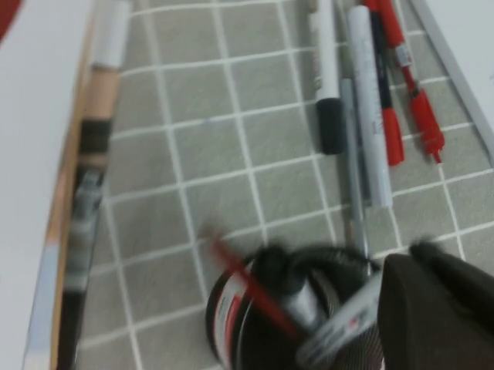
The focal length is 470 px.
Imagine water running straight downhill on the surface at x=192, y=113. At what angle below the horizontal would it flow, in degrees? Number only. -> 0
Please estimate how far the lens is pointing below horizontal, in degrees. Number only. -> 74
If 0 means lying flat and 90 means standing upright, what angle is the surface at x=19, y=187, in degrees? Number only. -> 3
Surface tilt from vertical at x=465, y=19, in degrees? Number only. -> 88
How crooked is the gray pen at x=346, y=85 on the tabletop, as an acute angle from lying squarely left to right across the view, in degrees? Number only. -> 85
